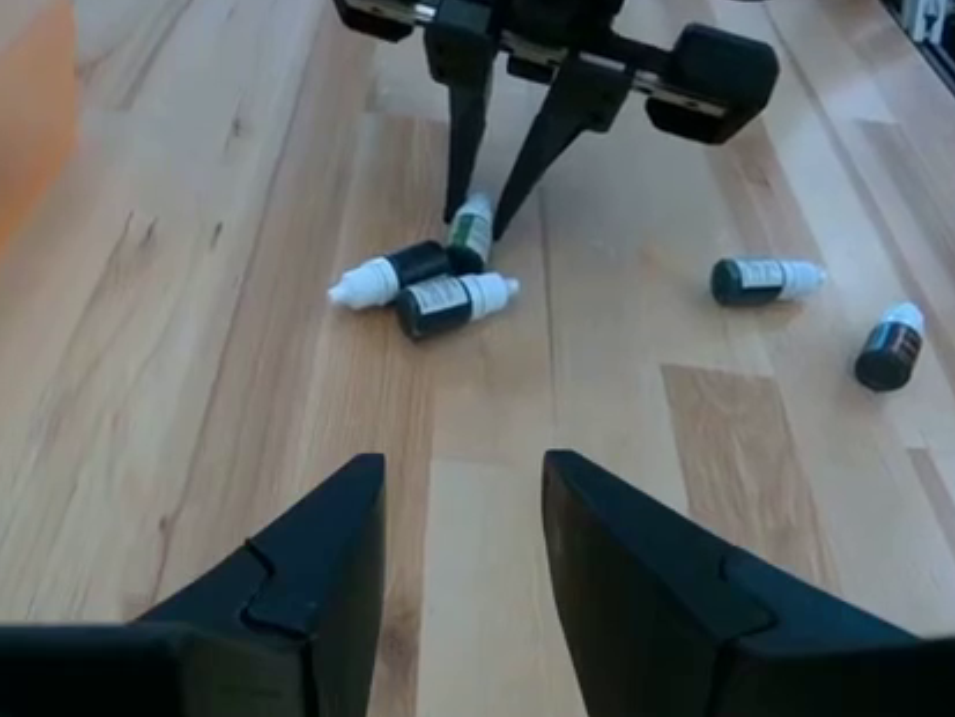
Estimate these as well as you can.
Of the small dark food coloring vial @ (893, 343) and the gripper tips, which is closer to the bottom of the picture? The gripper tips are closer to the bottom edge than the small dark food coloring vial @ (893, 343).
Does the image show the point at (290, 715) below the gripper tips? Yes.
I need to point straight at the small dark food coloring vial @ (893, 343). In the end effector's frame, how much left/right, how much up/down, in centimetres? You'd move 18.0 cm right and 3.7 cm down.
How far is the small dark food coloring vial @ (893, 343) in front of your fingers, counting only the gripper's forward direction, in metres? Estimated 0.178 m.
